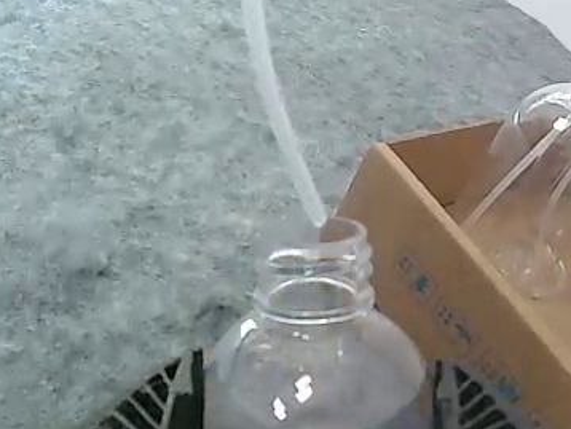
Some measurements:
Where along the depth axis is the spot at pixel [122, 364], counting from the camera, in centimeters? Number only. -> 21.8
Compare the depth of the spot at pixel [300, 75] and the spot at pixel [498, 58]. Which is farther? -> spot at pixel [498, 58]
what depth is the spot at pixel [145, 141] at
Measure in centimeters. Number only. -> 28.6
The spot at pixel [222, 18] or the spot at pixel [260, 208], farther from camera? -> spot at pixel [222, 18]
